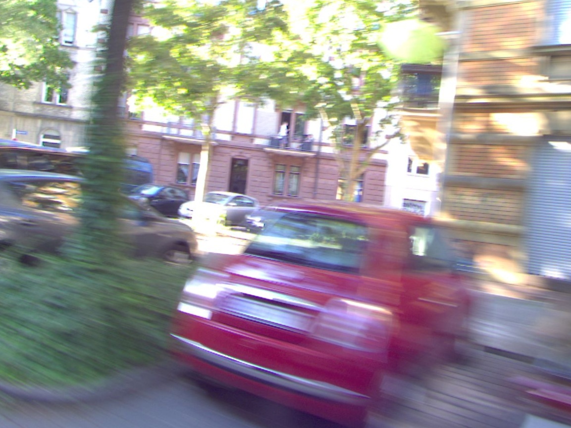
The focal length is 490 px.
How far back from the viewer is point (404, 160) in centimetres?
3240

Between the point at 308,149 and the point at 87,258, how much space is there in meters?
27.5

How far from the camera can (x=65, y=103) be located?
3760 cm

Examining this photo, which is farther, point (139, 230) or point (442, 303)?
point (139, 230)

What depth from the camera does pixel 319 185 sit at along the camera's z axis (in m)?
32.3

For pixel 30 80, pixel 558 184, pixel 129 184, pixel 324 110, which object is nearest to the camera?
pixel 129 184

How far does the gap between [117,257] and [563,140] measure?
7943mm

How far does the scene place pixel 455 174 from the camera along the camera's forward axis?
954cm

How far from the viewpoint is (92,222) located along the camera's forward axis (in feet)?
14.6

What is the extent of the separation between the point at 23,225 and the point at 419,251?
4.48 meters

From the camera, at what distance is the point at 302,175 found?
32492 mm

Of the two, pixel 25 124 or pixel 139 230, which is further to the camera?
pixel 25 124

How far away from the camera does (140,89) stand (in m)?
15.0

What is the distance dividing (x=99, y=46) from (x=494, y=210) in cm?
739

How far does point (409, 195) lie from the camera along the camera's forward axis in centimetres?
3247

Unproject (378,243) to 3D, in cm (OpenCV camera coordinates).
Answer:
(64, 20, 332)

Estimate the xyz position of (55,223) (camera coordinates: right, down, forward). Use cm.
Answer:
(-272, 11, 601)

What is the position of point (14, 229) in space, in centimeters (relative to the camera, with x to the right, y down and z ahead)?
(-297, 17, 559)

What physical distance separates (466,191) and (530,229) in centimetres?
136

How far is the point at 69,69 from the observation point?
92.7ft

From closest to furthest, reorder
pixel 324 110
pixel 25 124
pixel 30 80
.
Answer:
pixel 324 110 → pixel 30 80 → pixel 25 124

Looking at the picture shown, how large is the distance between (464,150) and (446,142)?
15.4 inches

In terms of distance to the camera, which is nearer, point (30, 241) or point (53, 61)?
point (30, 241)
